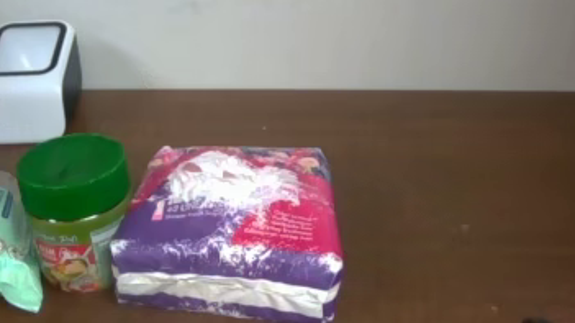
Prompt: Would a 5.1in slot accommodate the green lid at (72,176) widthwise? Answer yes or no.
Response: Yes.

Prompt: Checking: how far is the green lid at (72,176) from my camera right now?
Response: 30.9cm.

